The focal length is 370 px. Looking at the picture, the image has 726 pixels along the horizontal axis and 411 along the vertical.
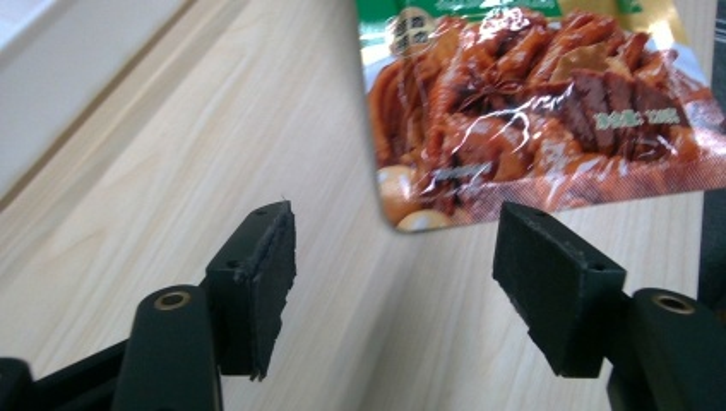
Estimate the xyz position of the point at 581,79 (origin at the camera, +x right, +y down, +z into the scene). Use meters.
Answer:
(0.100, -0.058, 0.170)

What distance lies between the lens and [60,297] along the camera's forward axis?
0.494 feet

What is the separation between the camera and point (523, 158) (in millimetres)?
159

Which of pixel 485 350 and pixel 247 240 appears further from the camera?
pixel 485 350

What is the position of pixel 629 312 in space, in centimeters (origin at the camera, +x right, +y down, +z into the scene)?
(4.8, 1.9, 6.7)

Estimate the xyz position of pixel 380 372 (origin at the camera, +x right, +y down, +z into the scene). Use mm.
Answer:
(6, 61, 136)

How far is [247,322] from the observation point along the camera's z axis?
0.232 ft

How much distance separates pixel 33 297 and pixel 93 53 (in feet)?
0.36

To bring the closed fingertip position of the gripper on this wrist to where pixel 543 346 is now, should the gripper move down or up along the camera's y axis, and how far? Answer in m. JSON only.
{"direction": "down", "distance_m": 0.023}

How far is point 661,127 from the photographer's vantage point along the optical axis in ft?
0.54

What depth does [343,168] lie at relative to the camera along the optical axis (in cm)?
17.0

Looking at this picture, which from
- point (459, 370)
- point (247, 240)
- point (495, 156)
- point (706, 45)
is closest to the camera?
point (247, 240)

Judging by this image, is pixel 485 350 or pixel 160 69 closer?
pixel 485 350

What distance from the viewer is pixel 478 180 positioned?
0.16 meters

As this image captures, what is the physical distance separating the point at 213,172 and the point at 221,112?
34 millimetres

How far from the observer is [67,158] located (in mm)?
177

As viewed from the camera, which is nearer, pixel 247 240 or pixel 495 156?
pixel 247 240

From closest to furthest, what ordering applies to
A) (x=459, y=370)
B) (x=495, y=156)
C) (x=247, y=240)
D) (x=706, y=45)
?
1. (x=247, y=240)
2. (x=459, y=370)
3. (x=495, y=156)
4. (x=706, y=45)

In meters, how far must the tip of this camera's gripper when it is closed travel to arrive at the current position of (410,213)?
0.04

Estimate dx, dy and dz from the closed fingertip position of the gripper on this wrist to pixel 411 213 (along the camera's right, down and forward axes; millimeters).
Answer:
(11, -4, 42)

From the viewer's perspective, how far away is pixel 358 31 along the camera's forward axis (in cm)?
20.2

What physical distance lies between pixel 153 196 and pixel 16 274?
62mm

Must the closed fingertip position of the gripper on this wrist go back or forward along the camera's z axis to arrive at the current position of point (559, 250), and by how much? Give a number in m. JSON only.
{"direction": "back", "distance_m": 0.037}

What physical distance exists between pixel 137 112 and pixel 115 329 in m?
0.11

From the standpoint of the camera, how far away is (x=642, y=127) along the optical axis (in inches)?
6.43

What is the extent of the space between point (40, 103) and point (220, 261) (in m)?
0.15
